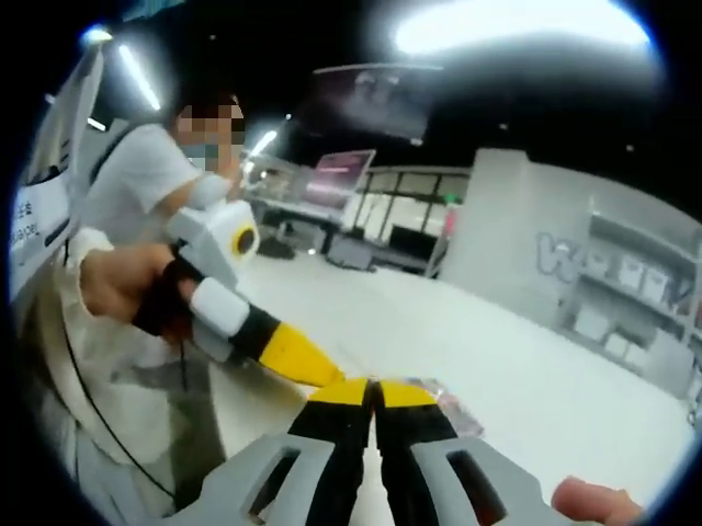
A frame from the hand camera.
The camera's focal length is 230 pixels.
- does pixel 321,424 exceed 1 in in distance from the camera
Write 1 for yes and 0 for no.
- 1
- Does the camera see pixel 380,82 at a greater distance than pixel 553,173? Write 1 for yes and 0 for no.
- 0
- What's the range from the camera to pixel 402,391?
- Around 3.7 in
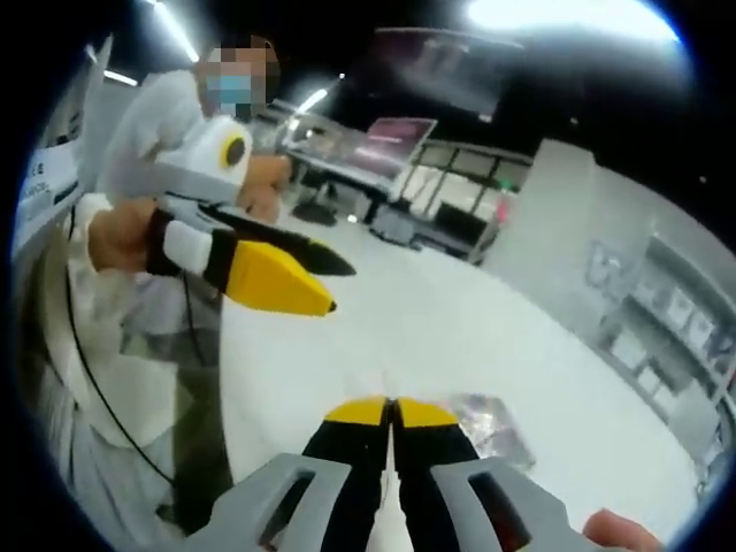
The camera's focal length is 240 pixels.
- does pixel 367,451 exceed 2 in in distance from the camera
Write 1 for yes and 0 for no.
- 1
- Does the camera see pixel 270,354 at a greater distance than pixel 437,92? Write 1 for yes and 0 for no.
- 0
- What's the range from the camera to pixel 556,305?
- Around 108.8 in
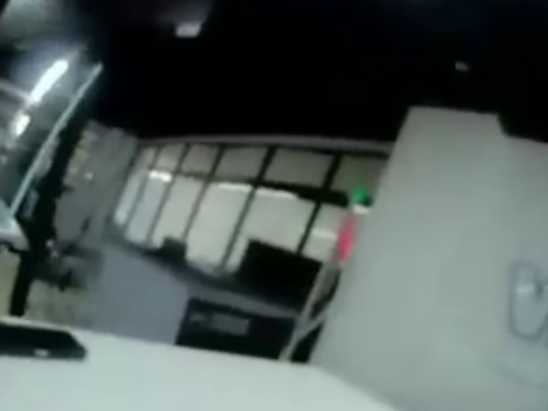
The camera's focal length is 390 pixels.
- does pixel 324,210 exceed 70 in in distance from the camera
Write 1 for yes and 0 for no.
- 1
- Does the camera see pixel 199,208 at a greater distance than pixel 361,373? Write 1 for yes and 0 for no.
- 1
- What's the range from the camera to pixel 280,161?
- Around 195.4 in
